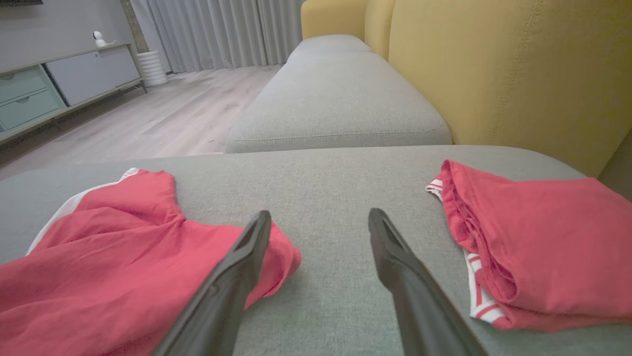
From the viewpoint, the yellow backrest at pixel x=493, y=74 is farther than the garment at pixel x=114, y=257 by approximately 0.242 m.
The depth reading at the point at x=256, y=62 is 3.399 m.
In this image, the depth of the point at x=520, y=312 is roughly 0.153 m.
